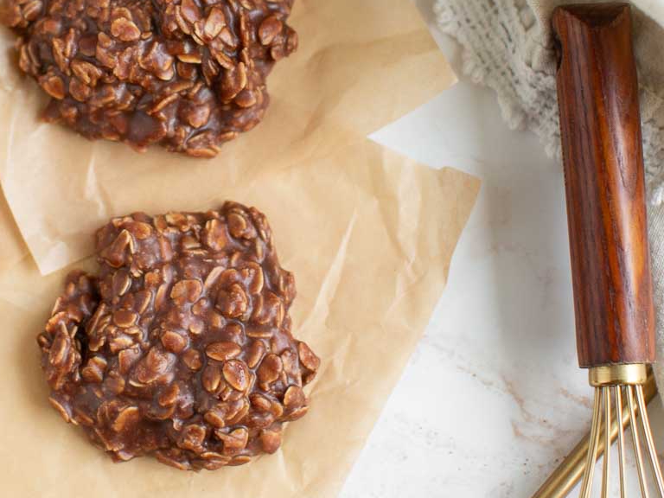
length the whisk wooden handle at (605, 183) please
That's around 3.4 inches.
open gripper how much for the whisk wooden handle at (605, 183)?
The whisk wooden handle at (605, 183): about 0.7 inches.
